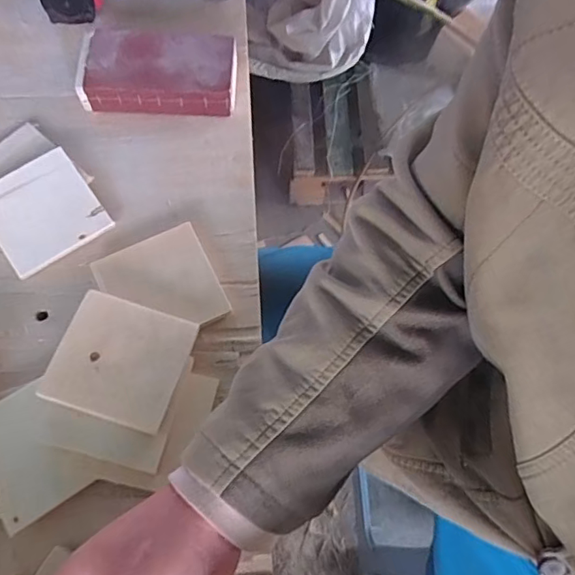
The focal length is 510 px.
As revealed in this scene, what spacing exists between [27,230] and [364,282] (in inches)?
11.98

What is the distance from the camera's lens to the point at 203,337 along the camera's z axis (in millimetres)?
425

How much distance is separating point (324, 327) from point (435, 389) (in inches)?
3.35

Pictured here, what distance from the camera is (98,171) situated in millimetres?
474

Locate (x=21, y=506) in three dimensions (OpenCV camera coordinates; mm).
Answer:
(-194, 160, 350)

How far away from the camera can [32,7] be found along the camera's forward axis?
543mm

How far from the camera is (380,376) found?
0.31 meters

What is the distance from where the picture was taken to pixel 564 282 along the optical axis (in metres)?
0.24

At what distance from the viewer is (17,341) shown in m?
0.41

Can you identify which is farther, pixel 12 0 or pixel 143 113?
pixel 12 0

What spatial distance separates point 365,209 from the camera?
13.62 inches

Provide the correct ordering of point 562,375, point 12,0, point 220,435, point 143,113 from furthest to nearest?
point 12,0 → point 143,113 → point 220,435 → point 562,375

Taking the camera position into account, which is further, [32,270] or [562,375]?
[32,270]

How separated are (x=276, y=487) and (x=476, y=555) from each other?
10.35 inches

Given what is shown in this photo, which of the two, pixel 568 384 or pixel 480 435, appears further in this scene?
pixel 480 435

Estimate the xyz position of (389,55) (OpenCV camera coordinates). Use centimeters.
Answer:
(22.3, -50.8, 117.9)

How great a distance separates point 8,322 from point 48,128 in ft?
0.64

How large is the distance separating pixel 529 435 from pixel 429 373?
0.245ft

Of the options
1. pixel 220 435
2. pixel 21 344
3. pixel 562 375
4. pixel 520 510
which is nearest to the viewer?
pixel 562 375

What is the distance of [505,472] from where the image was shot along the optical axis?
0.37 m

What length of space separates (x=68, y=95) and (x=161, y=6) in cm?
14.4

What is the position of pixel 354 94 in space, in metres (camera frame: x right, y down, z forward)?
(0.148, -0.438, 1.210)

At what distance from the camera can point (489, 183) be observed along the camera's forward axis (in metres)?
0.23
